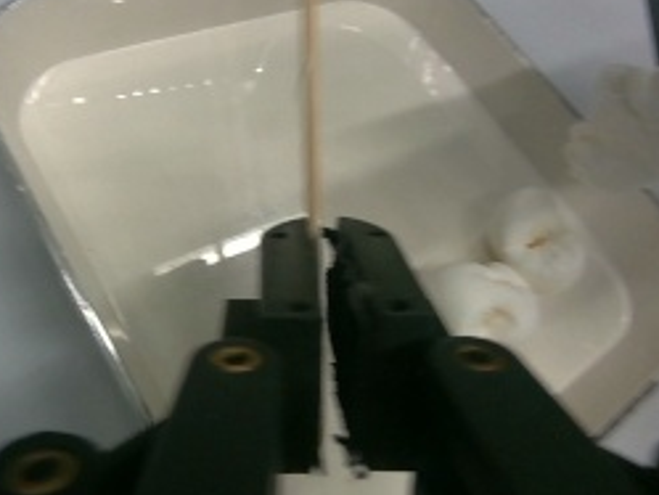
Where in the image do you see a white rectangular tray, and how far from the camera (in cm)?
(104, 78), 14.4 cm

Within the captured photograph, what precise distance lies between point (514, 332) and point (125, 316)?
0.285ft

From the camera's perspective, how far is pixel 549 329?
0.517 ft

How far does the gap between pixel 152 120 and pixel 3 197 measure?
41 millimetres

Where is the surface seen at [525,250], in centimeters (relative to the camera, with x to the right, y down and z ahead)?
(4.8, 0.1, 14.8)

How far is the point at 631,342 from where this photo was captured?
0.163 metres

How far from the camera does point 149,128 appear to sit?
0.143 metres

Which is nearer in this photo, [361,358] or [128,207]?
[361,358]

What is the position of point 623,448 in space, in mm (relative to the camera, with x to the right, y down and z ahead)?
(72, 50, 150)

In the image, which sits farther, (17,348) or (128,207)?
(128,207)

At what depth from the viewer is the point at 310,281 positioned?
0.267ft

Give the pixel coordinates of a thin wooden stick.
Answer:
(310, 78)

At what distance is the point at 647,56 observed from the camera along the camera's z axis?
0.818ft

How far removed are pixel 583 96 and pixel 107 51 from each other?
0.167 m

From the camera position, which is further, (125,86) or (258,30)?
(258,30)

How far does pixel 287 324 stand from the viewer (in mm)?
75

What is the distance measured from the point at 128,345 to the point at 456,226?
0.095 meters

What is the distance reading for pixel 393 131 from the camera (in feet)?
0.568

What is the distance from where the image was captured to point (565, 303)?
0.539 ft
